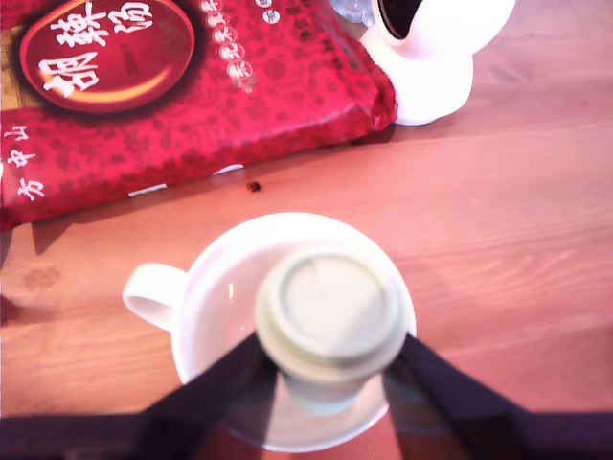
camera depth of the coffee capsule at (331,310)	4.0 inches
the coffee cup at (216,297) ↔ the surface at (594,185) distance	10.6 inches
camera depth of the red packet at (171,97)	9.3 inches
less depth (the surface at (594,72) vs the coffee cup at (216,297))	the coffee cup at (216,297)
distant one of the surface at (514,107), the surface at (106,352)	the surface at (514,107)
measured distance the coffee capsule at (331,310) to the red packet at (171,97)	7.2 inches
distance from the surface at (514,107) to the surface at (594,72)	3.6 inches
